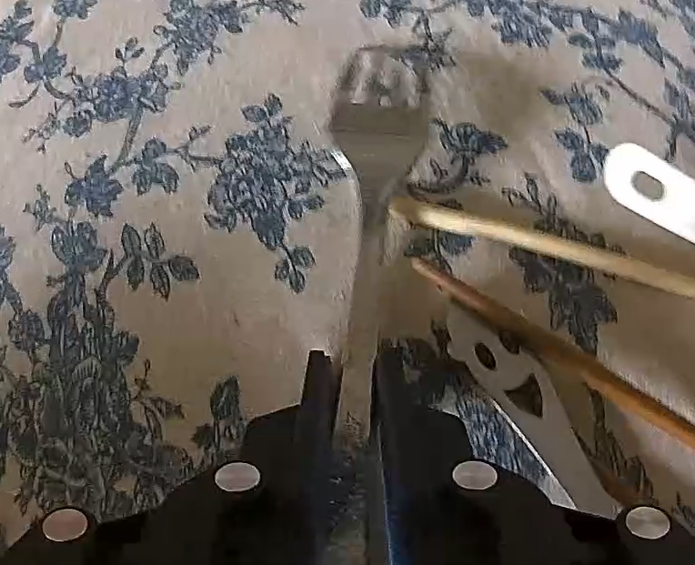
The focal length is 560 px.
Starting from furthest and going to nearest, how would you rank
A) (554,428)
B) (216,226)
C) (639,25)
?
(639,25) → (216,226) → (554,428)

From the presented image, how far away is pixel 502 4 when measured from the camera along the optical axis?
0.568 ft

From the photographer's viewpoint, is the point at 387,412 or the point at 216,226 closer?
the point at 387,412

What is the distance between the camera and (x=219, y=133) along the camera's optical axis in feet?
0.52

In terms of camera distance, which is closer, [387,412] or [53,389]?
[387,412]

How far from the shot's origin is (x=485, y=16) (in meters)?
0.17

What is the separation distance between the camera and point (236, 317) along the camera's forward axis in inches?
5.45

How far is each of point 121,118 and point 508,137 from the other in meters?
0.12

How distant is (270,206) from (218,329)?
0.118ft

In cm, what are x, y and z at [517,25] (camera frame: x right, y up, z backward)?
(5.8, 8.6, -16.9)

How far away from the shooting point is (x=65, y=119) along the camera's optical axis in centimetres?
16.4

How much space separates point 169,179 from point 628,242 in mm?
130

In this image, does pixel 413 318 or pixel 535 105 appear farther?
pixel 535 105

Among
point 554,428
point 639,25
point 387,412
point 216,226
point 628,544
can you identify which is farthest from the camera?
point 639,25

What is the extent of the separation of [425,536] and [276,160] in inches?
4.32

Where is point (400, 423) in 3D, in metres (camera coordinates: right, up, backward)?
(0.010, -0.026, -0.100)

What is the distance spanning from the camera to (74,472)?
126 millimetres

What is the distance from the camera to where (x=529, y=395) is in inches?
5.01

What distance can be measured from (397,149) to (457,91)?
3.3cm

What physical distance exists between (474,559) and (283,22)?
16.7 centimetres

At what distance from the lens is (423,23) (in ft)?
0.56

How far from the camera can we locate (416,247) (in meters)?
0.14

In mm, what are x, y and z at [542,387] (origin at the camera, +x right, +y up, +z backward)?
(47, -26, -128)
